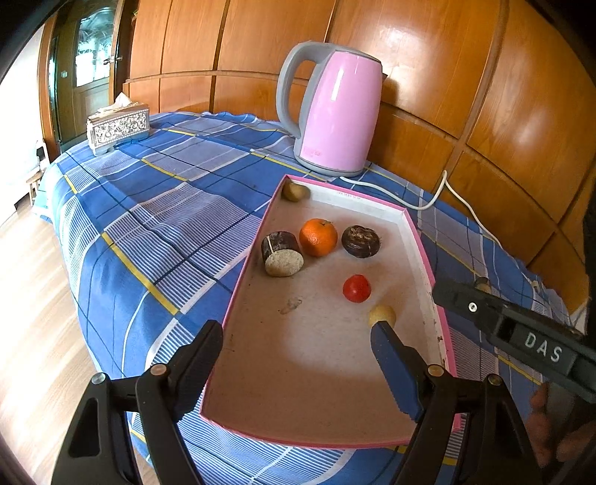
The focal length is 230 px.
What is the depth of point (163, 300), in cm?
17.1
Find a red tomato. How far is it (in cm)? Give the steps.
Pixel: (357, 287)
Edges: (349, 277), (364, 300)
Size in pixels = √((364 - 349)² + (300 - 277)²) = 27 px
Physical size ≈ 2.5 cm
Depth = focal length × physical size / size in pixels = 230 × 2.5 / 27 = 21.3 cm
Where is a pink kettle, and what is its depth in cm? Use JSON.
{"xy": [334, 130], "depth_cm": 33.6}
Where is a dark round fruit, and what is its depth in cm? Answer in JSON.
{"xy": [361, 241], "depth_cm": 24.0}
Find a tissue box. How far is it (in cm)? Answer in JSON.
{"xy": [135, 118], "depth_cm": 37.5}
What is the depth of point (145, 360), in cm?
14.3
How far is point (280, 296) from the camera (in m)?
0.197
